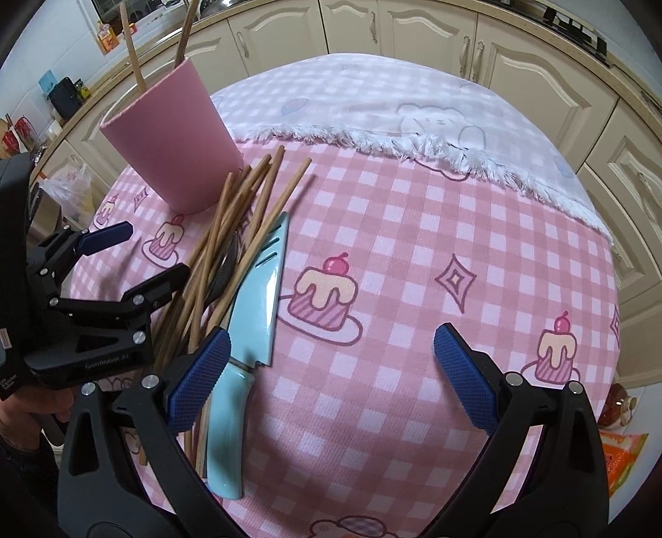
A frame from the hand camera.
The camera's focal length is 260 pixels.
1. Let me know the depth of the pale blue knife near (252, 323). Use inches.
5.4 inches
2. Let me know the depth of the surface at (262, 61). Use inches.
35.0 inches
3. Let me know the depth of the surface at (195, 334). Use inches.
5.0 inches
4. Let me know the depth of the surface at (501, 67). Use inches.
16.3 inches
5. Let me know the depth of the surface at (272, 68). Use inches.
37.2 inches
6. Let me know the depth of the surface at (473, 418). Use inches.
2.6 inches
